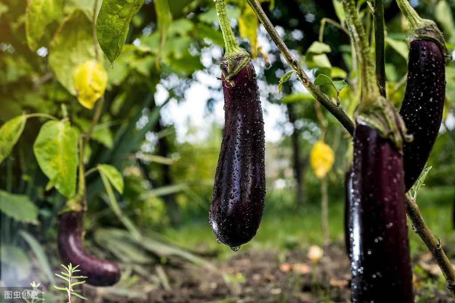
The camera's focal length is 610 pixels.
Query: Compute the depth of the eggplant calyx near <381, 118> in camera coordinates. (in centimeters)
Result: 53.1 cm
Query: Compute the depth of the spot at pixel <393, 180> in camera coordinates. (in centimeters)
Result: 53.2 cm
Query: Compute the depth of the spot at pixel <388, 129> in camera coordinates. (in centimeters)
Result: 52.9 cm
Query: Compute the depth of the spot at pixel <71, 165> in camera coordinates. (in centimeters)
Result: 77.1 cm
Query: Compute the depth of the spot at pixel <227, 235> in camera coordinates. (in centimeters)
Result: 59.6 cm
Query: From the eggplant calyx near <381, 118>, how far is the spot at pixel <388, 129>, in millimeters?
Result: 11 mm
